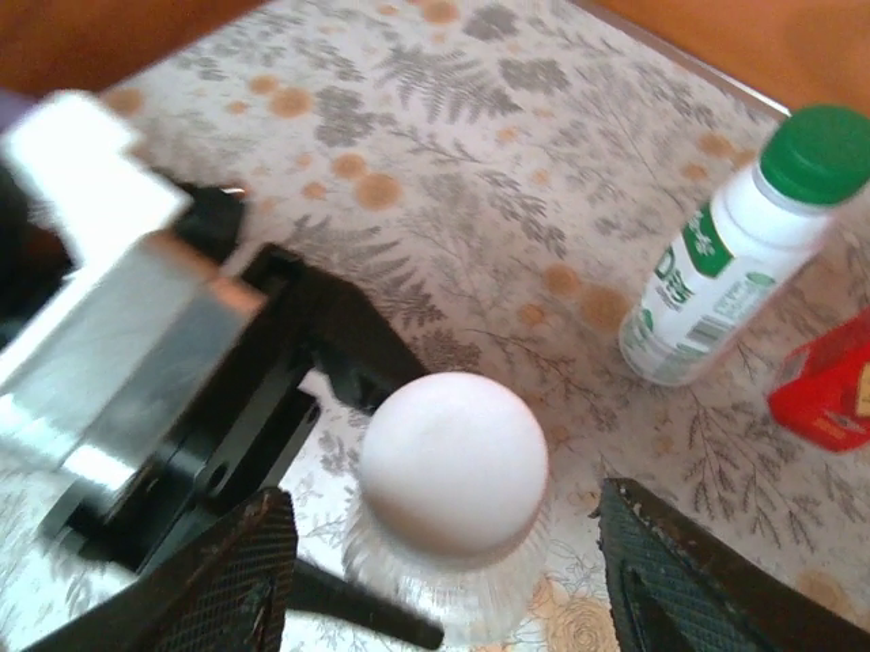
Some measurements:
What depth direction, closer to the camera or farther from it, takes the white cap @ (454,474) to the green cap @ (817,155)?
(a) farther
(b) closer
a
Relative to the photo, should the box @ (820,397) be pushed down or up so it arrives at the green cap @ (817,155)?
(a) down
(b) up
b
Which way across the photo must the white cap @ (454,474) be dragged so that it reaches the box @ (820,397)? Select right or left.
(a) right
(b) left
a
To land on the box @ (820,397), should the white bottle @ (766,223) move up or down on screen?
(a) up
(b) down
b
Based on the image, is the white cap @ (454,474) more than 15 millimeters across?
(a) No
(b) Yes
b
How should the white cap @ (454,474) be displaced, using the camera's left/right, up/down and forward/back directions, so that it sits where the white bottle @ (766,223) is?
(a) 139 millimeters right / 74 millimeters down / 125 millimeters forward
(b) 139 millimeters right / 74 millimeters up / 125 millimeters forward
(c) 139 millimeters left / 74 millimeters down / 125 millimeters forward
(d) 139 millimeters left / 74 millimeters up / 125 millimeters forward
b
